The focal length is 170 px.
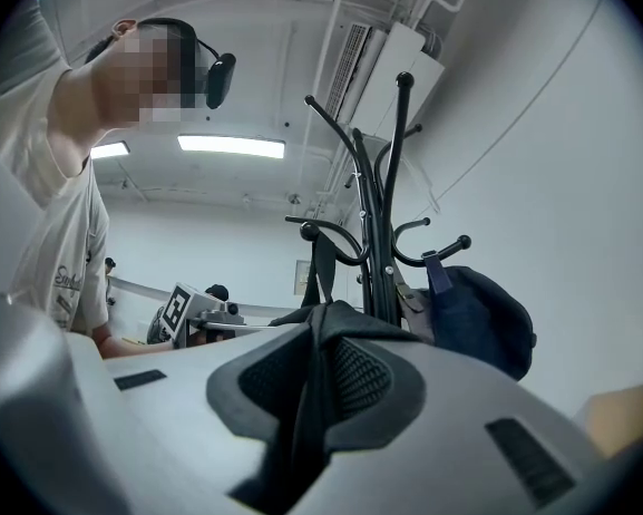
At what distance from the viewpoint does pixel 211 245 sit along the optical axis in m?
2.32

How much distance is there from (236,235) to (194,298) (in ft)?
8.51

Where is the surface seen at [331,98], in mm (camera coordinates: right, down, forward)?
(86, -1373, 1096)

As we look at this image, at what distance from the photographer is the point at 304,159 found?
1848mm

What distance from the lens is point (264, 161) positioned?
6.463ft

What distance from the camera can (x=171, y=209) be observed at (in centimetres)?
231.1

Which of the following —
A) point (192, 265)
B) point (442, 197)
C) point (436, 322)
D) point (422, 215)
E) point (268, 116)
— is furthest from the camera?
point (192, 265)

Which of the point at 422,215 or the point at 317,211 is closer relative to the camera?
the point at 422,215

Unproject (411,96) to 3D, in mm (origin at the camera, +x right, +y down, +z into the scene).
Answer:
(755, -1316, 926)

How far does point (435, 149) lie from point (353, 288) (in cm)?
198.6

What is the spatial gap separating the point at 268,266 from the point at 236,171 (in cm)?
147.6

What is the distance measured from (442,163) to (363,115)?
0.80m

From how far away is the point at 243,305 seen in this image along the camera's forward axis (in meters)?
2.19

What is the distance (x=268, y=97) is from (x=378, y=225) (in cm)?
215.2

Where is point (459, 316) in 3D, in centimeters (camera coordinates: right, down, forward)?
(15.4, 6.9, 15.5)

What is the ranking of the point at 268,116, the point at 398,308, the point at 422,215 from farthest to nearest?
the point at 268,116, the point at 422,215, the point at 398,308

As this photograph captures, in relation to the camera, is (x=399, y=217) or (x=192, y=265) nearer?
(x=399, y=217)

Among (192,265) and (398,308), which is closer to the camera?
(398,308)

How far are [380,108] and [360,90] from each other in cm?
23.1

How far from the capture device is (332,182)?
86.85 inches

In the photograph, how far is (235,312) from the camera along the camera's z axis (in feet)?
0.81

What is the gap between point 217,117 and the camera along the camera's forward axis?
146.4 centimetres

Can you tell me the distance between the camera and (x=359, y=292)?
230.7 cm
